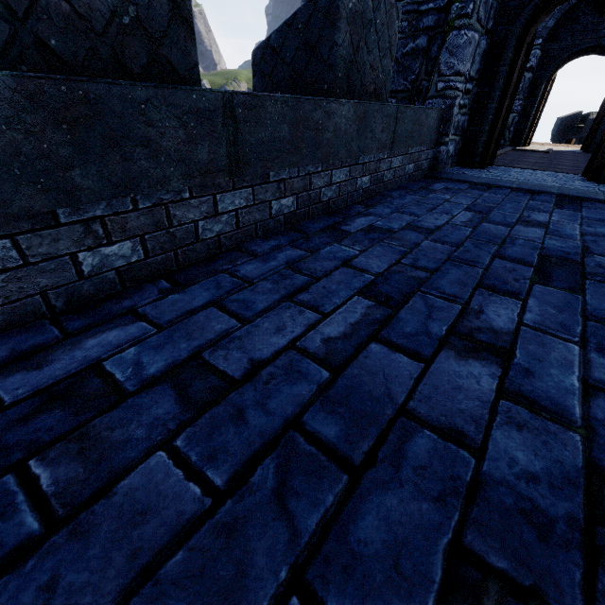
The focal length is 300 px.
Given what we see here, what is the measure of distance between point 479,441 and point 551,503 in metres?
0.23

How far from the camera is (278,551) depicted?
2.53 feet

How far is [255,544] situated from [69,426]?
0.79 m

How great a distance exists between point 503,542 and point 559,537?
16 centimetres

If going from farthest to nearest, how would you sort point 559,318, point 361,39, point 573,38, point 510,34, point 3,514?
point 573,38 → point 510,34 → point 361,39 → point 559,318 → point 3,514

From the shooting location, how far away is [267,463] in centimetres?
96

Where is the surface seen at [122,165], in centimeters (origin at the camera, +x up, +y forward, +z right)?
(73, 161, -96)

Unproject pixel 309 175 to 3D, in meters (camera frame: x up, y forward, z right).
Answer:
(1.21, 2.88, 0.07)

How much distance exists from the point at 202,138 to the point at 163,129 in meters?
0.26

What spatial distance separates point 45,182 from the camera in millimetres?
1388

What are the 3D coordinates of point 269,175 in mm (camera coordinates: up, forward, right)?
(1042, 2479, -267)

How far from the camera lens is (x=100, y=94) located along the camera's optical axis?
1.43 m

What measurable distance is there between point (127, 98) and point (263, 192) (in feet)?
3.69

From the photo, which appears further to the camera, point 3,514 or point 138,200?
point 138,200

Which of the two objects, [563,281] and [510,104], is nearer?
[563,281]

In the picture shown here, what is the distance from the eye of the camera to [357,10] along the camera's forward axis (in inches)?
118

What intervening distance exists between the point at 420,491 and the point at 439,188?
4.82 meters

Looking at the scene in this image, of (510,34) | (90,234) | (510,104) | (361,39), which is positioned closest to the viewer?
(90,234)

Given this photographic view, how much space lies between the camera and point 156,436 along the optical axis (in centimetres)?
105

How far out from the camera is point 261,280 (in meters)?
1.98

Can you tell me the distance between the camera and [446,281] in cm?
205

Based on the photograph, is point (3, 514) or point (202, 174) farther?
point (202, 174)

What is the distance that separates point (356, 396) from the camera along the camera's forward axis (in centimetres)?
120
